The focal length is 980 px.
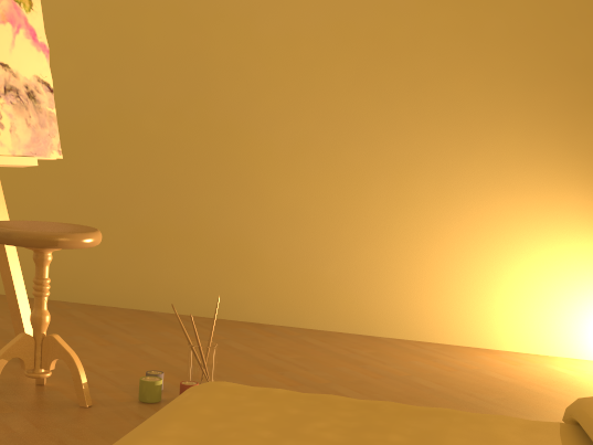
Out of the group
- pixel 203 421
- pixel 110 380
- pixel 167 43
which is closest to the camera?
pixel 203 421

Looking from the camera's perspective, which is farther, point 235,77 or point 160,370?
point 235,77

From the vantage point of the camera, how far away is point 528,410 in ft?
11.3

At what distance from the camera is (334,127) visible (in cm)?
462

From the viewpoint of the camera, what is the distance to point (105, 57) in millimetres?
4826

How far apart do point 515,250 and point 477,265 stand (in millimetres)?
188

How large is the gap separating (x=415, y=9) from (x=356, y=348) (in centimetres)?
156

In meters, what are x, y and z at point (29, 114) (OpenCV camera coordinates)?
(-0.95, -0.38, 3.68)

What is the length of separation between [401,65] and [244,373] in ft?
5.50

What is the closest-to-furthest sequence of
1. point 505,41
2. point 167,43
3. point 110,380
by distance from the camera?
point 110,380, point 505,41, point 167,43

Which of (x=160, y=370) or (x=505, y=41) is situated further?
(x=505, y=41)

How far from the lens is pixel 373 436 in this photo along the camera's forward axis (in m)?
1.55

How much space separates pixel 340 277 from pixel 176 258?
81 cm

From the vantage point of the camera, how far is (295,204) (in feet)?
15.4

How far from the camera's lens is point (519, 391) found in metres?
3.72

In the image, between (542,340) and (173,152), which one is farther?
(173,152)

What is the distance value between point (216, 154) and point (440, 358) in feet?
4.75

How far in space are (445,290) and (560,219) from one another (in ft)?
2.06

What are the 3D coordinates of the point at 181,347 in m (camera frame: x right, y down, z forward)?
(-0.47, 0.52, 4.09)

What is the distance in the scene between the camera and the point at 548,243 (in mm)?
4440

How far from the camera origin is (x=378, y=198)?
4.60 metres

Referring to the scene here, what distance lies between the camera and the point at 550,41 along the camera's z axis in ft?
14.4

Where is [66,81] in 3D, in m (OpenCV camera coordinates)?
(-1.09, -0.67, 4.87)
